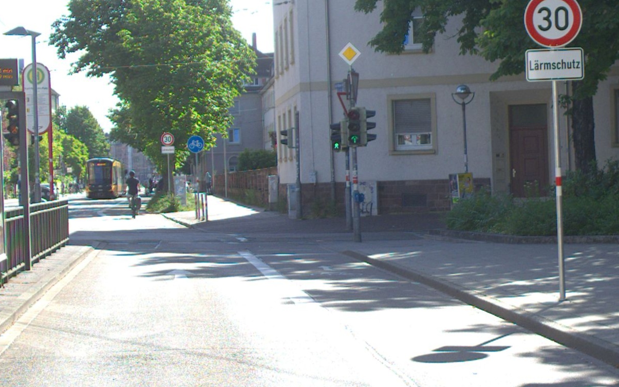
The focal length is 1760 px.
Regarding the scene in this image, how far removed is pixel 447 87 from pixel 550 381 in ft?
132

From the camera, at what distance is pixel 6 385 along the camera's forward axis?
12573 millimetres

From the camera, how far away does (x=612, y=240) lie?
28441 millimetres

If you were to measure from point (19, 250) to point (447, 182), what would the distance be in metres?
31.4

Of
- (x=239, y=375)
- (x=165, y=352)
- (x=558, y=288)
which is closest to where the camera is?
(x=239, y=375)

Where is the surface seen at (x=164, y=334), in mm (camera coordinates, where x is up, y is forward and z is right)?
(-1285, 16120, -1329)

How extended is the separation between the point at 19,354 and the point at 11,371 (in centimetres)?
117

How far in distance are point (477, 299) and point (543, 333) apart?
445cm

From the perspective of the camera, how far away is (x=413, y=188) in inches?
2082

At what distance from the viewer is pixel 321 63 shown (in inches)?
2110

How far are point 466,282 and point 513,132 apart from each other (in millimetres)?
30557

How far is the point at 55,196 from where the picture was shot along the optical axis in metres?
31.5

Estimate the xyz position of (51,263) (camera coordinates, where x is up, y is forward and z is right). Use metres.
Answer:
(-1.09, 27.54, -4.02)

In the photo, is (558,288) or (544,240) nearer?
(558,288)

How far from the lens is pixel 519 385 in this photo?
39.6 feet

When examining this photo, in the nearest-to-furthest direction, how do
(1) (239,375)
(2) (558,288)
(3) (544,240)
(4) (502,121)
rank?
(1) (239,375), (2) (558,288), (3) (544,240), (4) (502,121)

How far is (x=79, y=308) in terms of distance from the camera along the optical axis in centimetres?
1956

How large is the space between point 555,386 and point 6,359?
4.72 m

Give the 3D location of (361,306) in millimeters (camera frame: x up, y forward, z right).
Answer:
(-1217, 19156, 566)

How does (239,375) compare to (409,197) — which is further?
(409,197)

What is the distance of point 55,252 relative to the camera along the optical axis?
28.7 m

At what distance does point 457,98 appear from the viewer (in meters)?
52.4
